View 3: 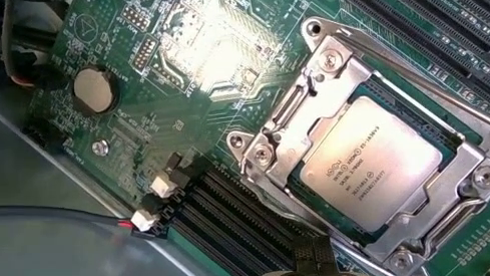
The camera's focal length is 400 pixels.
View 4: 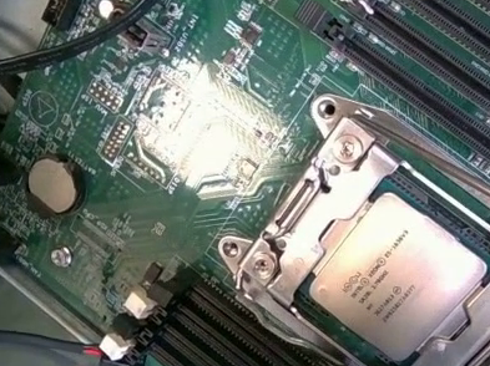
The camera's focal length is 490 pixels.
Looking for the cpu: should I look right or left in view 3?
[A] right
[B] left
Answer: [A]
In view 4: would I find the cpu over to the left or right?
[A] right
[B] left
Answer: [A]
